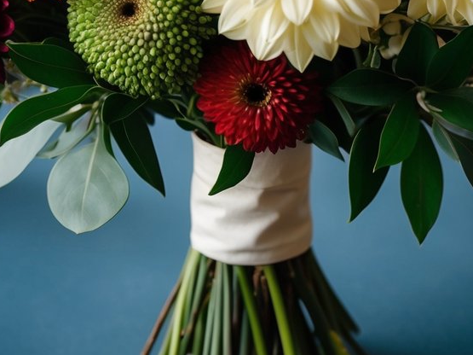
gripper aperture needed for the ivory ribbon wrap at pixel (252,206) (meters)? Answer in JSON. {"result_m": 0.062}
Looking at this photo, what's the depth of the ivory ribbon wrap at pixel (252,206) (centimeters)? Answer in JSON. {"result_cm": 101.8}
